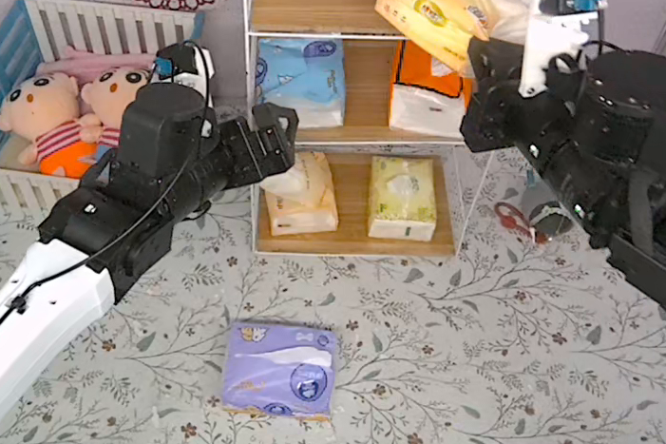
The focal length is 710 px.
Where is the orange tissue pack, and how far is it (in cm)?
(417, 105), 80.7 cm
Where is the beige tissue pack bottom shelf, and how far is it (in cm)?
(301, 200), 103.1 cm
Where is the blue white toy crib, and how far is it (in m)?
(69, 25), 1.120 m
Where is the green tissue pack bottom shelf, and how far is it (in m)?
(403, 190), 1.032 m
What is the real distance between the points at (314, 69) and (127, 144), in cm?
35.5
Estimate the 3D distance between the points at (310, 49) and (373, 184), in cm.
25.7
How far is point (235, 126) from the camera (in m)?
0.654
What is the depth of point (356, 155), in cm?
116.3
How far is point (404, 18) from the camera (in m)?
0.656
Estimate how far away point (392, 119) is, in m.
0.851
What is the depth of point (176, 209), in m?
0.596
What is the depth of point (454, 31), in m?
0.617
